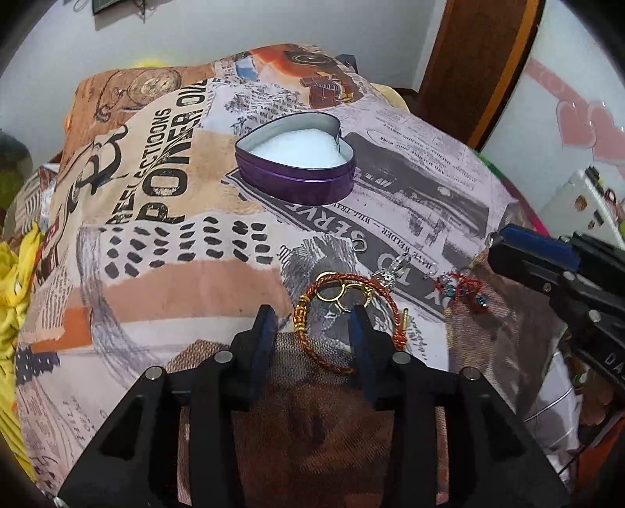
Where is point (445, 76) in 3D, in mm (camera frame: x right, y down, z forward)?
(1060, -1410, 1316)

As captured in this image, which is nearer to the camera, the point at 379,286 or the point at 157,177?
the point at 379,286

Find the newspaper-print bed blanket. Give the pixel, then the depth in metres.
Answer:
(156, 281), 0.112 metres

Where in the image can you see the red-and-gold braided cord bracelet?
(344, 312)

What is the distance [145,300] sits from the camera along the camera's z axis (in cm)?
10.1

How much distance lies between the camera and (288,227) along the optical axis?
0.558 ft

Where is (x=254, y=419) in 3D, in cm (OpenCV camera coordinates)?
(-2.5, 7.2, 8.2)

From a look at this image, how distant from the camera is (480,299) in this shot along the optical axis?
0.14 m

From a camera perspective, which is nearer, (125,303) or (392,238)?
(125,303)

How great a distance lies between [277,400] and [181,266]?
0.09 metres

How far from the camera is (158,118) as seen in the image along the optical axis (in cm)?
22.5

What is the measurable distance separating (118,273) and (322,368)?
0.421 ft

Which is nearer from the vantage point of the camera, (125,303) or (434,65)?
(125,303)

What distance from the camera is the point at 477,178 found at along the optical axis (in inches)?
8.86

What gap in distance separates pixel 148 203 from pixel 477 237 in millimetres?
273

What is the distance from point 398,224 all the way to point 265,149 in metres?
0.13

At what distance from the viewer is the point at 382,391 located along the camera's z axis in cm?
6.3

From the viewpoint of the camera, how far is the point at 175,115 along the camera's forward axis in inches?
9.11

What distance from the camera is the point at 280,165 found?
16.3cm
